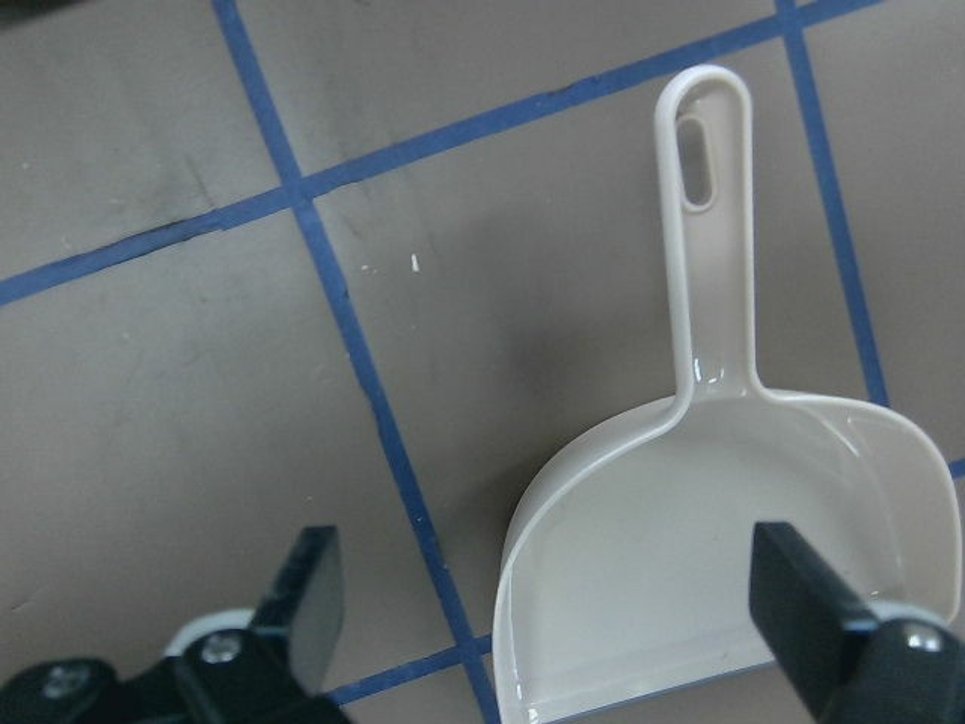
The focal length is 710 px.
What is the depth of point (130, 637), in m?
0.345
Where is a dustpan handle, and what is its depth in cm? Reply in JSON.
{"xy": [704, 104], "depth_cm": 24.4}
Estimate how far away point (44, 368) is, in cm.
32.2
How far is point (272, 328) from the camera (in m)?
0.326
